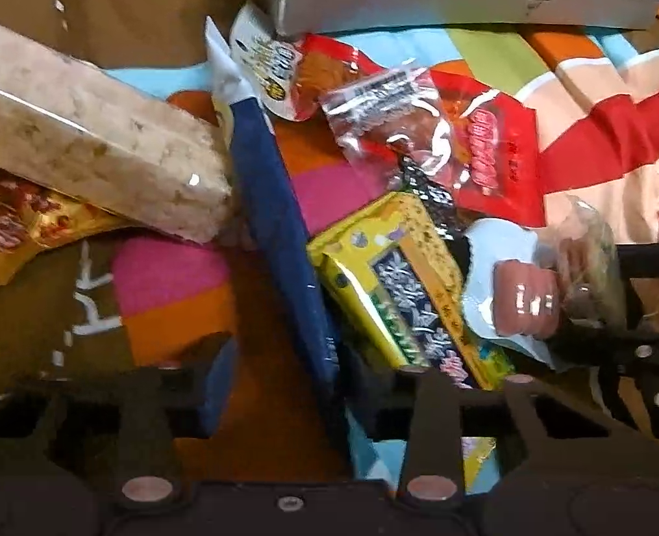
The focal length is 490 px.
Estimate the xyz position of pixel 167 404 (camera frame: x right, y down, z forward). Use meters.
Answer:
(-0.030, 0.026, 0.086)

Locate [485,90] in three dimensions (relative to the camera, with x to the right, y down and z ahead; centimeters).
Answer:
(8.2, -9.0, 23.0)

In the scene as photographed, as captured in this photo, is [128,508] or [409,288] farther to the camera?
[409,288]

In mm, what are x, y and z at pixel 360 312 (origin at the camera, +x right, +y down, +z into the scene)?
(9, 13, 145)

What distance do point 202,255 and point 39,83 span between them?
7.9 cm

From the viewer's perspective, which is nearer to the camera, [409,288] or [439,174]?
[409,288]

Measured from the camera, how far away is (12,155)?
0.391ft

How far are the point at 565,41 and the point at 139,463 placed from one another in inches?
14.21

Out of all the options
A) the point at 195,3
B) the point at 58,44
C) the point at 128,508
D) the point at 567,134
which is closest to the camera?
the point at 128,508

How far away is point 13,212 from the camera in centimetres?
12.9

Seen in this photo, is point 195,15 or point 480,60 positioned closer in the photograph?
point 195,15

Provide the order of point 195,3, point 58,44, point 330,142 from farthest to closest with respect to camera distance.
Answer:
point 195,3 → point 330,142 → point 58,44

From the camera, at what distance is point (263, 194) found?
14.2 cm

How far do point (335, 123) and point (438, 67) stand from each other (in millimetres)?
96

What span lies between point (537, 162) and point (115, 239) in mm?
196

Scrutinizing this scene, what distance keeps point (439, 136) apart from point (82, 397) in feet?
0.544

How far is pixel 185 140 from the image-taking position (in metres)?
0.148

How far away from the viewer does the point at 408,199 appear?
175mm

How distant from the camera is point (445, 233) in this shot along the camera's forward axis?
0.180 m

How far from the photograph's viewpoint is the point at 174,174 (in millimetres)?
142

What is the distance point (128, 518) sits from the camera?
5.4 centimetres

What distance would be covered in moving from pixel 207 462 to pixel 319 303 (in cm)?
6.2

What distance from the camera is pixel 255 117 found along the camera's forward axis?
0.148 m
